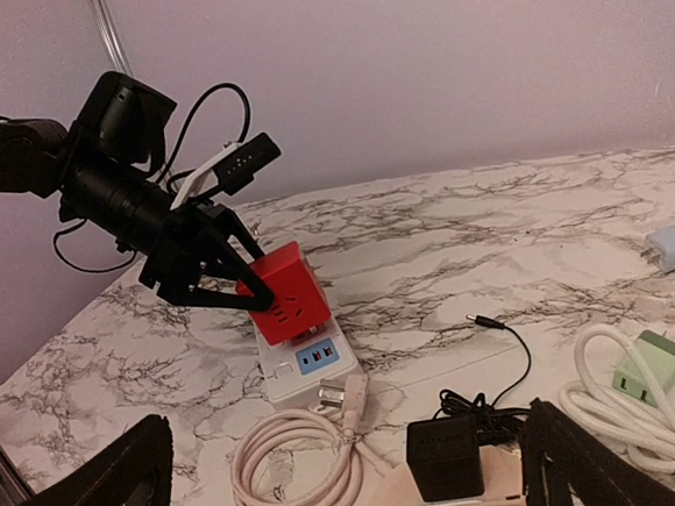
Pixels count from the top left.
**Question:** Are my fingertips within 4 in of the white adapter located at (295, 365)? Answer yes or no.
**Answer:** no

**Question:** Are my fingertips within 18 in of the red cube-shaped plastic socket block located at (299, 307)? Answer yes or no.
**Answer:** yes

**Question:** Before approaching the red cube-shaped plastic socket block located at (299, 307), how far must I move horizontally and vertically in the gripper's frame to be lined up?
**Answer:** 1.2 in left and 4.1 in down

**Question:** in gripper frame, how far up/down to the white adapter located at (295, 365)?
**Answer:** 6.0 in down

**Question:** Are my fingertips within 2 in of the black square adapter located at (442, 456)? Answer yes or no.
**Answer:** no

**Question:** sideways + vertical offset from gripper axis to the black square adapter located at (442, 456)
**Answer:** 2.0 in right and 3.3 in down

